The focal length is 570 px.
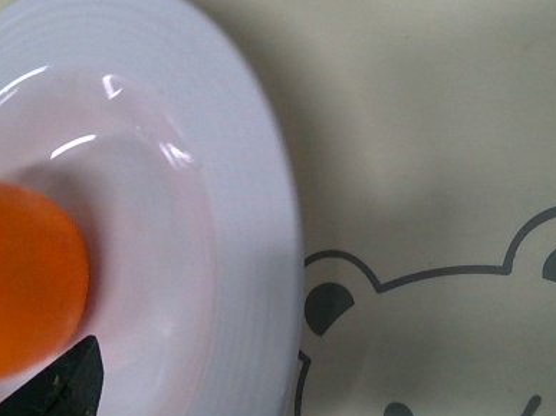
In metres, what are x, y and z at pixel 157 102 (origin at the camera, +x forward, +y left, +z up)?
(0.188, 0.040, 0.035)

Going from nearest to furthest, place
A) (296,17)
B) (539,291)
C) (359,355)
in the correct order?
(539,291) → (359,355) → (296,17)

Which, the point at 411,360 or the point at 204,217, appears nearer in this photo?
the point at 411,360

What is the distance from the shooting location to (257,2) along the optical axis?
0.661ft

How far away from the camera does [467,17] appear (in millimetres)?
162

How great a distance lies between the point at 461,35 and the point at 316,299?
86 mm

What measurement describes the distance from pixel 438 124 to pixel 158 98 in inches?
3.49

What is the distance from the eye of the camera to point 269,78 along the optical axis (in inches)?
7.60

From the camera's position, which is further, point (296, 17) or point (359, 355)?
point (296, 17)

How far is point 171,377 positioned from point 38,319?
4.8 centimetres

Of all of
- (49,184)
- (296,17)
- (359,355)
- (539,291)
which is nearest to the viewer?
(539,291)

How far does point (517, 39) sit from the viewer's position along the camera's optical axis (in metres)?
0.15

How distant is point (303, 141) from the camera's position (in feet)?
0.60

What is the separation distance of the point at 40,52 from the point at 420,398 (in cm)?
18.6

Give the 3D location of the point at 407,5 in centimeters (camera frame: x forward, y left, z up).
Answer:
(17.2, -3.9, 6.1)

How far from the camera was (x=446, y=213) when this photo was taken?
0.15m

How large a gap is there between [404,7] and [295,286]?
0.09m

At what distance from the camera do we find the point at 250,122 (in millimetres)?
164

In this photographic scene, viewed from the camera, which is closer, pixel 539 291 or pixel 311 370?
pixel 539 291

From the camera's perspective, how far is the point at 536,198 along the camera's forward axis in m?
0.14

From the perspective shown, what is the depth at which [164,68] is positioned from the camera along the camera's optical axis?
186 millimetres

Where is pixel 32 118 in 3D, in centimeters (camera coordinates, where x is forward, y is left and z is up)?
(23.3, 10.0, 3.7)

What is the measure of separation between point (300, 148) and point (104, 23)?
86mm
